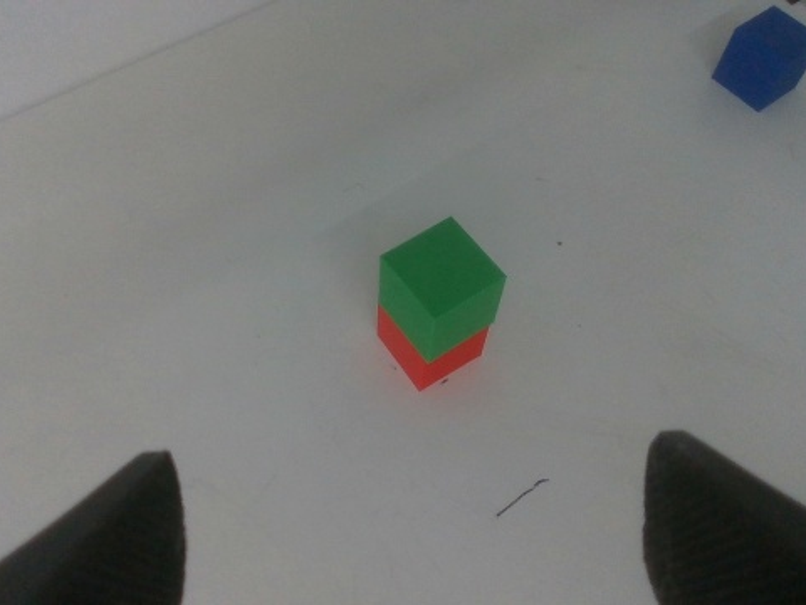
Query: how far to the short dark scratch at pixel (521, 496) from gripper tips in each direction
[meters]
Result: Right 0.070 m, down 0.198 m, forward 0.269 m.
